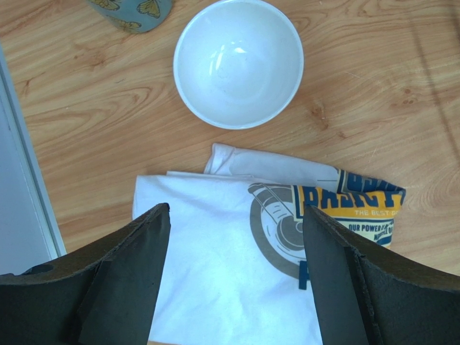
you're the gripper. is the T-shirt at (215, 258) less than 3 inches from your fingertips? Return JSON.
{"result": false}
